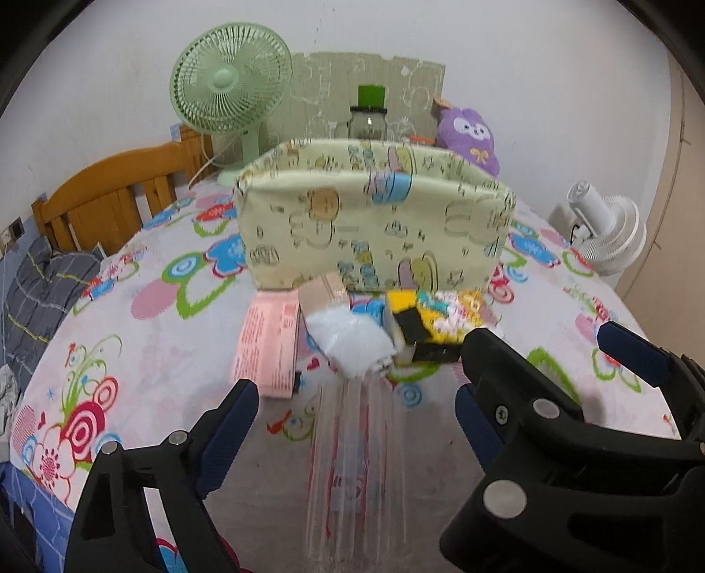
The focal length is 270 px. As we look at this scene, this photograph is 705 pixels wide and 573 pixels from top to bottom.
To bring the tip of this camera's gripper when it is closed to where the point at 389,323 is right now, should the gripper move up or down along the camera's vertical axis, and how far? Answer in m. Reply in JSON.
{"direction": "up", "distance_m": 0.025}

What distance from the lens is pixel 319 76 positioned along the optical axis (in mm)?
446

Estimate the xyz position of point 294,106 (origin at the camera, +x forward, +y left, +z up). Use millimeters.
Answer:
(493, 143, 468)

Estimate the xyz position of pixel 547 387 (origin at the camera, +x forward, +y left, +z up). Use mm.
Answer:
(55, -49, -20)

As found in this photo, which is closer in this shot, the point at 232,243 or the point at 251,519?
the point at 251,519

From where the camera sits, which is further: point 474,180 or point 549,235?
point 549,235

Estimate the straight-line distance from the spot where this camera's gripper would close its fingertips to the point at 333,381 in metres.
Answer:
0.033

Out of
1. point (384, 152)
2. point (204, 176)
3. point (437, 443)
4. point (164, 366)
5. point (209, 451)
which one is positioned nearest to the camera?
point (209, 451)

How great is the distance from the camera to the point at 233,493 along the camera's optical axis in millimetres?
104

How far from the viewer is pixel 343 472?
0.380ft

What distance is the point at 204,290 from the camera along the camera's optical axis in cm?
21.7

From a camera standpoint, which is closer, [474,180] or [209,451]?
[209,451]

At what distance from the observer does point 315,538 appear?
0.289 ft

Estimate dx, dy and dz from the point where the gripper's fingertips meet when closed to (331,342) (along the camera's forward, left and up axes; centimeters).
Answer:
(3.6, 1.5, 1.4)

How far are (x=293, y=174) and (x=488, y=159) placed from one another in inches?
19.99

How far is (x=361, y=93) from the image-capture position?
39.0 cm

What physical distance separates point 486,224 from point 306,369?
15.7cm

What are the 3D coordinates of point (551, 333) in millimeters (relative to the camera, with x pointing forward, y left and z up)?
(194, -172, -22)

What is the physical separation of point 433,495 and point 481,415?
0.072m

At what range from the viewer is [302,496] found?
10.9 centimetres

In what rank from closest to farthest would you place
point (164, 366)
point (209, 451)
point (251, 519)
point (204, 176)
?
point (209, 451) < point (251, 519) < point (164, 366) < point (204, 176)

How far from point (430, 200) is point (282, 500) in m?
0.191

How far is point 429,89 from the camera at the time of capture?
46.9 cm

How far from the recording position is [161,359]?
0.160m

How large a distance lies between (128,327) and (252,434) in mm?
162

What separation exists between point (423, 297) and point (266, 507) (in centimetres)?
16.0

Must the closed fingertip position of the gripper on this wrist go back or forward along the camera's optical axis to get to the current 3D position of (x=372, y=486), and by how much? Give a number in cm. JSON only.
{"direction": "back", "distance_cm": 2.0}
